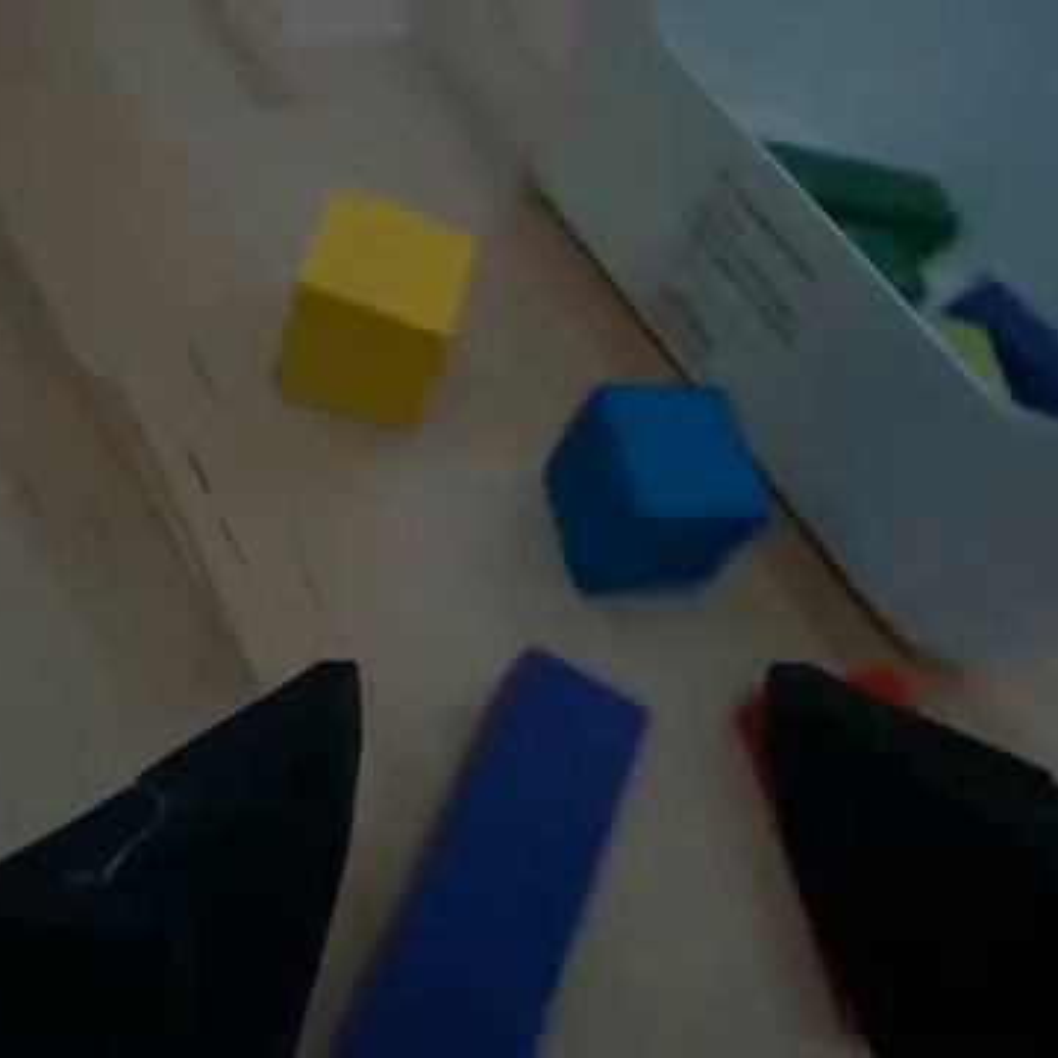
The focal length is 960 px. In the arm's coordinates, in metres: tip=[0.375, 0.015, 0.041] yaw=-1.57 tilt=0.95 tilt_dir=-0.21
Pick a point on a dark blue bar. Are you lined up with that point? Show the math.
Dark blue bar: pixel (515, 824)
Going straight down, the gripper lands at: (474, 798)
Gap right in the picture ≈ 0.007 m
Gap up in the picture ≈ -0.003 m
Picture right, in the arm's axes = (cos(yaw), sin(yaw)) = (cos(-1.57), sin(-1.57)) = (0.001, -1.000)
Picture up, in the arm's axes = (-sin(yaw), cos(yaw)) = (1.000, 0.001)
Move = gap right × picture right + gap up × picture up = 0.007 × (0.001, -1.000) + (-0.003) × (1.000, 0.001) = (-0.003, -0.007) m
Target = tip + move = (0.375, 0.015) + (-0.003, -0.007) = (0.372, 0.008) m
Distance to move = √((-0.003)² + (-0.007)²) = 0.008 m
Lined up (within 0.02 m)? 0.008 < 0.02, so yes
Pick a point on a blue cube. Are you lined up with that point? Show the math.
Blue cube: pixel (653, 486)
Going straight down, the gripper lands at: (474, 798)
Gap right in the picture ≈ 0.030 m
Gap up in the picture ≈ 0.055 m
Picture right, in the arm's axes = (cos(yaw), sin(yaw)) = (cos(-1.57), sin(-1.57)) = (0.001, -1.000)
Picture up, in the arm's axes = (-sin(yaw), cos(yaw)) = (1.000, 0.001)
Move = gap right × picture right + gap up × picture up = 0.030 × (0.001, -1.000) + 0.055 × (1.000, 0.001) = (0.055, -0.030) m
Target = tip + move = (0.375, 0.015) + (0.055, -0.030) = (0.430, -0.015) m
Distance to move = √(0.055² + (-0.030)²) = 0.063 m
Lined up (within 0.02 m)? 0.063 ≥ 0.02, so no
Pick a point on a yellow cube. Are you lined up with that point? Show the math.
Yellow cube: pixel (377, 304)
Going straight down, the gripper lands at: (474, 798)
Gap right in the picture ≈ -0.022 m
Gap up in the picture ≈ 0.084 m
Picture right, in the arm's axes = (cos(yaw), sin(yaw)) = (cos(-1.57), sin(-1.57)) = (0.001, -1.000)
Picture up, in the arm's axes = (-sin(yaw), cos(yaw)) = (1.000, 0.001)
Move = gap right × picture right + gap up × picture up = -0.022 × (0.001, -1.000) + 0.084 × (1.000, 0.001) = (0.084, 0.022) m
Target = tip + move = (0.375, 0.015) + (0.084, 0.022) = (0.459, 0.037) m
Distance to move = √(0.084² + 0.022²) = 0.087 m
Lined up (within 0.02 m)? 0.087 ≥ 0.02, so no
